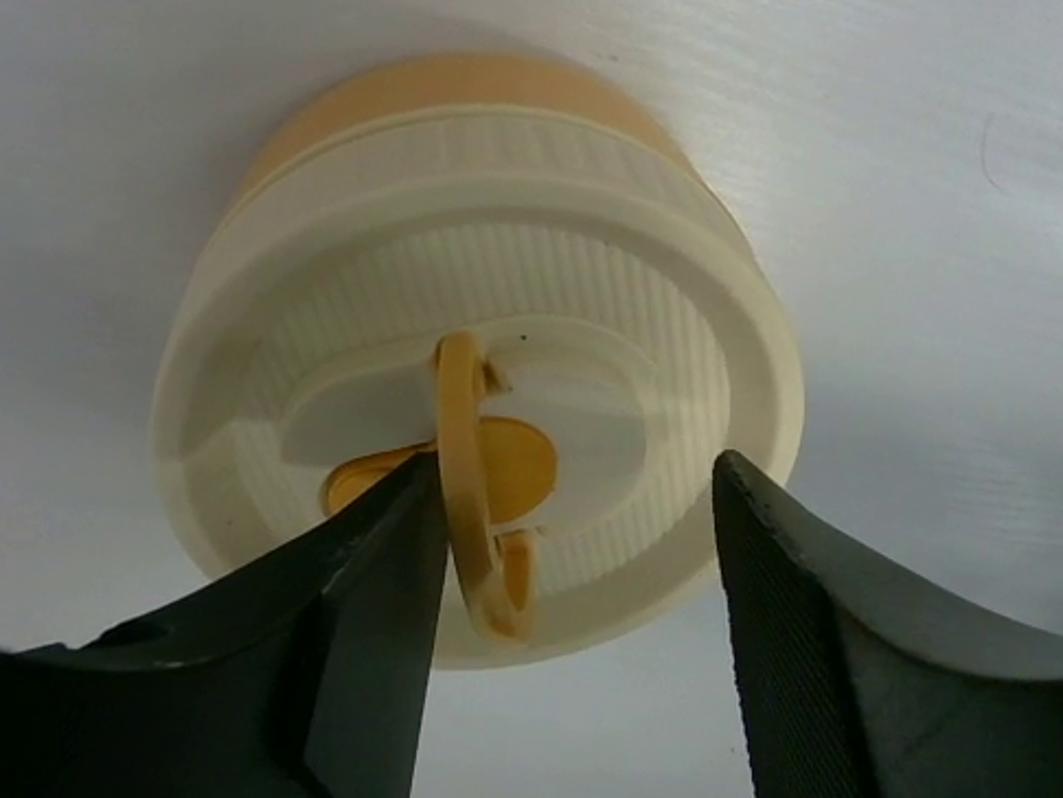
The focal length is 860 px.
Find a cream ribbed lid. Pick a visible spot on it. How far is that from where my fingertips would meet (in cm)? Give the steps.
Where the fingertips would meet: at (575, 475), depth ≈ 14.9 cm
Cream ribbed lid: at (603, 257), depth ≈ 14.1 cm
Forward = object depth - fingertip depth = 14.1 - 14.9 = -0.8 cm
Right of the fingertips ≈ 0.5 cm
Down from the fingertips ≈ -3.7 cm
Total distance = √(forward² + right² + down²) = √((-0.8)² + 0.5² + (-3.7)²) = 3.8 cm
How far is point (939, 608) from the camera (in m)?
0.081
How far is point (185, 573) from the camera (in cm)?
25.1
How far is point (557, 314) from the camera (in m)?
0.147
